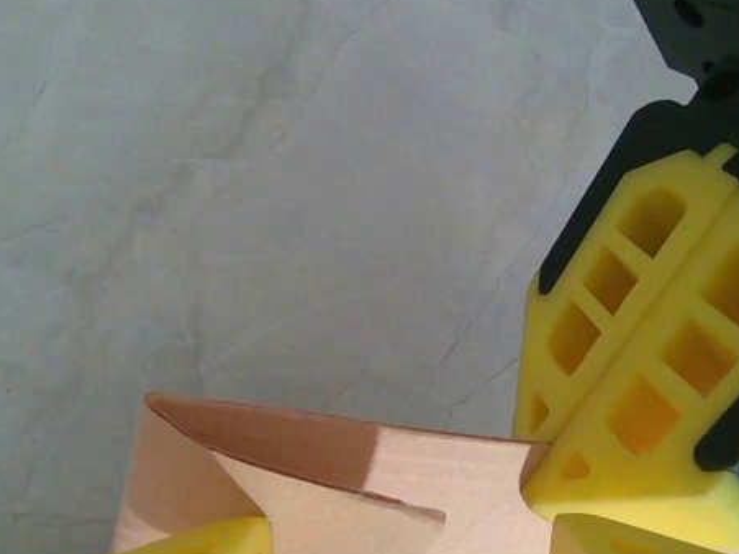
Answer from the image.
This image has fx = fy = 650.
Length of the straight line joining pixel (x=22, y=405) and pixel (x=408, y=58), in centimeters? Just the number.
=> 20.7
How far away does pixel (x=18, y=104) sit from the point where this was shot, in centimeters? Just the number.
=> 19.1
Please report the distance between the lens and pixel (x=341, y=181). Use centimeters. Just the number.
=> 24.1
